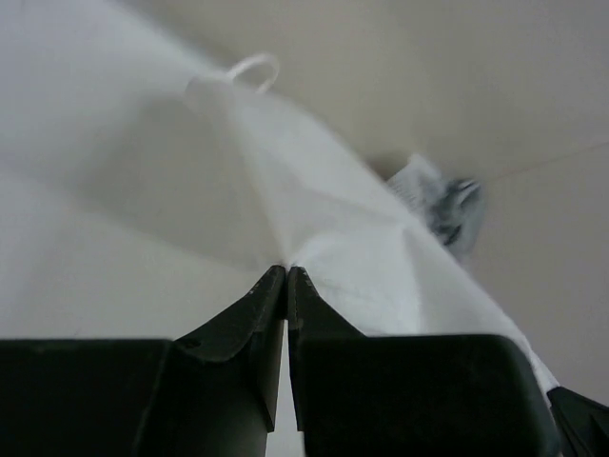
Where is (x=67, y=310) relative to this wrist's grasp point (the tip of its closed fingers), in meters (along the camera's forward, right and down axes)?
(0.153, -0.185, 0.047)

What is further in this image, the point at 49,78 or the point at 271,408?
the point at 49,78

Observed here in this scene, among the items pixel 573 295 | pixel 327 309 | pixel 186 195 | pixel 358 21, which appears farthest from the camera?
pixel 573 295

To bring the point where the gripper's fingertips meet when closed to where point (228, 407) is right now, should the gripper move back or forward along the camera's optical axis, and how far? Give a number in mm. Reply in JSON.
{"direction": "back", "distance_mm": 93}

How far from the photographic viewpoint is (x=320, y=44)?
515mm

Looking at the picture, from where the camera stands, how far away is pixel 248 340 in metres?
0.077

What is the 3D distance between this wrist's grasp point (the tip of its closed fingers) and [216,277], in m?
0.295

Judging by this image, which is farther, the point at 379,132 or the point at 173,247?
the point at 379,132

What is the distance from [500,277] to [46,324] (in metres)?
0.821

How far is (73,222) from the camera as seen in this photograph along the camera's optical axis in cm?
32.5

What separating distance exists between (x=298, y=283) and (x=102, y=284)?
0.900 ft

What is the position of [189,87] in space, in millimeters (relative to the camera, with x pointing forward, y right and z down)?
(463, -135, -184)

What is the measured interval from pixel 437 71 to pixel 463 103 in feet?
0.321

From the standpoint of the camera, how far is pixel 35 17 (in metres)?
0.345

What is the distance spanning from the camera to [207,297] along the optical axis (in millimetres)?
413

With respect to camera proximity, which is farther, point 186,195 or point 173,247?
point 186,195

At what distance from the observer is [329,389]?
0.034m

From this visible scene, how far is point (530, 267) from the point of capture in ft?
2.520

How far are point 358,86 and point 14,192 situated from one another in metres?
0.483

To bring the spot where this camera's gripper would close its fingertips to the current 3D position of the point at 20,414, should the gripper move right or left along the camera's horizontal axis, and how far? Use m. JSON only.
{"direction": "left", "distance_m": 0.018}

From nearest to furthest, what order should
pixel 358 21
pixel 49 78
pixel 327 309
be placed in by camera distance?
pixel 327 309 < pixel 49 78 < pixel 358 21

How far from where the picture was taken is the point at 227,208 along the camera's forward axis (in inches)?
18.53

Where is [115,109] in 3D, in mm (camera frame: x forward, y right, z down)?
(384, -190, -129)

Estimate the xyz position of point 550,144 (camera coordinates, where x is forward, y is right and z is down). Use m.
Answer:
(0.734, 0.506, -0.179)

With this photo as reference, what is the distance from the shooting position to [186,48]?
0.485 metres

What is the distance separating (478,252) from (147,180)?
29.25 inches

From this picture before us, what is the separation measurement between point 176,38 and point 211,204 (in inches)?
8.86
